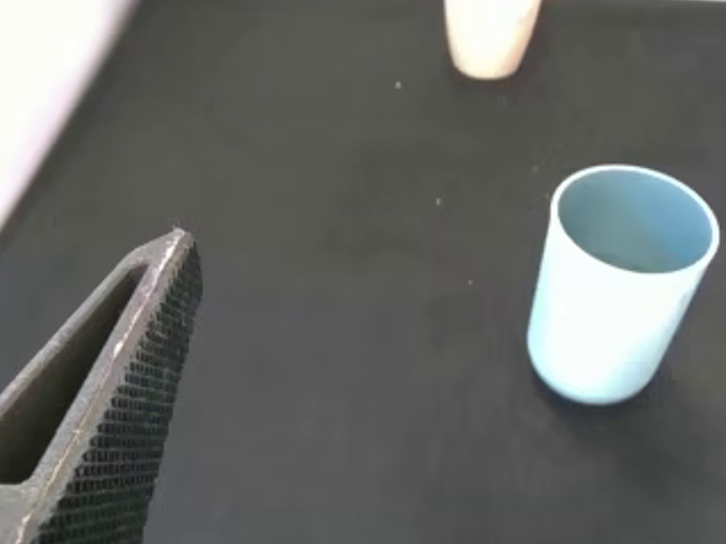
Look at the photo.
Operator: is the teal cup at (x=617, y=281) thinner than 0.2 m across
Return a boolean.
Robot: True
